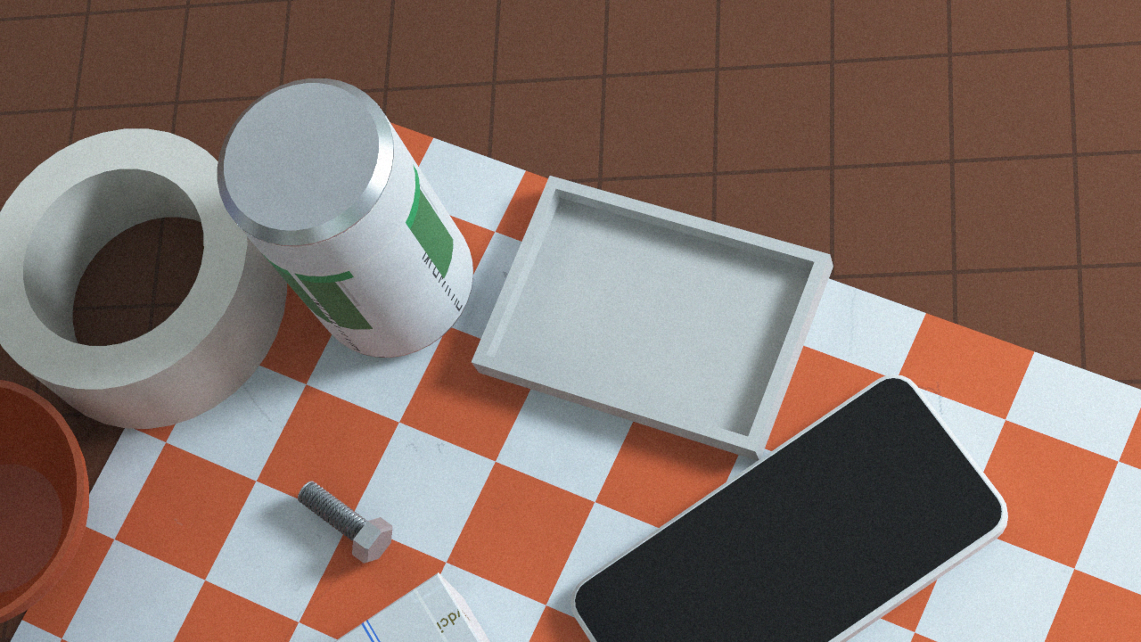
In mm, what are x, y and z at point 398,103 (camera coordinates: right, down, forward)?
(-72, -91, 949)

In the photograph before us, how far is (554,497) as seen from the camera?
87.0cm

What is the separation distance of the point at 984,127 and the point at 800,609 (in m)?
0.21

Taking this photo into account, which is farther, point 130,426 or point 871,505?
point 130,426

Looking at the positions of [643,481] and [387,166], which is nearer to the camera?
[387,166]

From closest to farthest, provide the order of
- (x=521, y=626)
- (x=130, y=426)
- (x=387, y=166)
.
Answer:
(x=387, y=166) < (x=521, y=626) < (x=130, y=426)

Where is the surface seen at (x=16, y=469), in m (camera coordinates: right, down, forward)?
(-0.225, 0.060, 0.919)

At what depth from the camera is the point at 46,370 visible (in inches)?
34.73

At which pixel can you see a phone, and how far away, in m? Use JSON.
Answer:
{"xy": [807, 534], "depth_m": 0.835}

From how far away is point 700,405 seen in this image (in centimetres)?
86.8

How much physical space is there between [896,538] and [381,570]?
0.651ft

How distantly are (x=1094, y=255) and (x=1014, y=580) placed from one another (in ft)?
0.43

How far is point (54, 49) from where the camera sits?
99.7cm

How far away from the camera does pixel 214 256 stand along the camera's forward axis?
0.89 metres

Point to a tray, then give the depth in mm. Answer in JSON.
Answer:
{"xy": [654, 316], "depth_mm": 885}

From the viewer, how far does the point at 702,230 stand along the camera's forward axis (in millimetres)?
885

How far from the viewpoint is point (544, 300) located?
89.8cm

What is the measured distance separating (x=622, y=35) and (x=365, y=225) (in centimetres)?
18.6

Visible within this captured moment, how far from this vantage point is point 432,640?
2.691 ft
